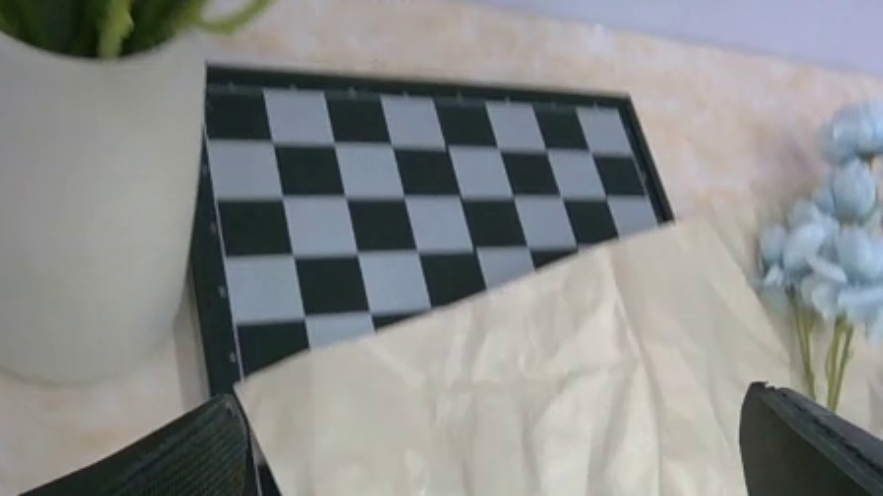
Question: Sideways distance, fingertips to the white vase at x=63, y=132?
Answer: Left by 128 millimetres.

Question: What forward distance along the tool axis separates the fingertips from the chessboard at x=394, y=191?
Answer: 284 millimetres.

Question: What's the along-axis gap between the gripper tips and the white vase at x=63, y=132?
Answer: 113 millimetres.

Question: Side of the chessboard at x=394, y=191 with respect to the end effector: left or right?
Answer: Left.

